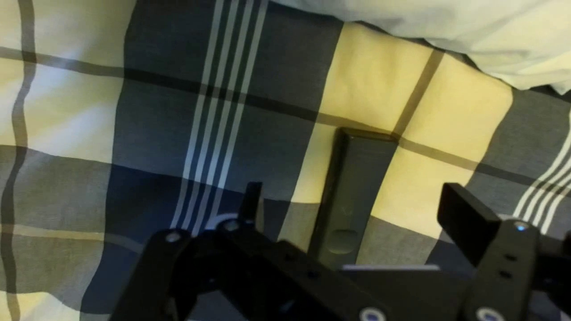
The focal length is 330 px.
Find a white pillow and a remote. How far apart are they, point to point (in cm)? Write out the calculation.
White pillow: pixel (490, 40), depth: about 21.9 cm
Remote: pixel (357, 178), depth: about 28.4 cm
Offset in the image plane: about 12.2 cm
Depth offset = 28.4 - 21.9 = 6.5 cm
Distance = sqrt(offset in the image plane^2 + depth offset^2) = sqrt(12.2^2 + 6.5^2) = 13.8 cm
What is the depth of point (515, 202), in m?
0.311
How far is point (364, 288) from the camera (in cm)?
8.8
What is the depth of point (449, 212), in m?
0.149
